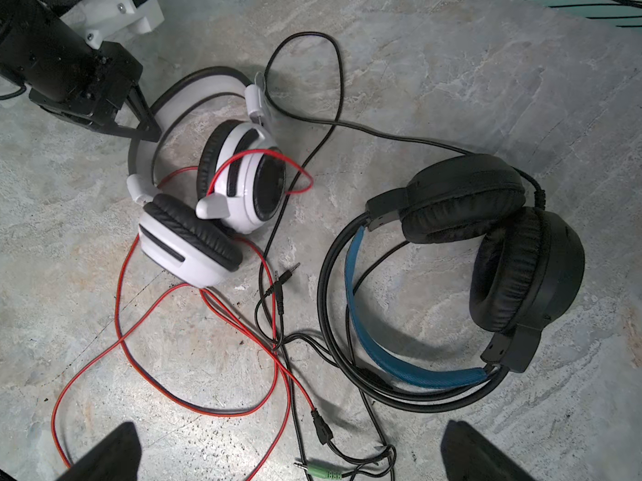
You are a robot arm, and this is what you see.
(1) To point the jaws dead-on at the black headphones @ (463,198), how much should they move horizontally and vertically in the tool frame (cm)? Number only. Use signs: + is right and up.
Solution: [+13.6, +2.0]
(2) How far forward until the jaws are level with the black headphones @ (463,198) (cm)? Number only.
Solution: 17.3
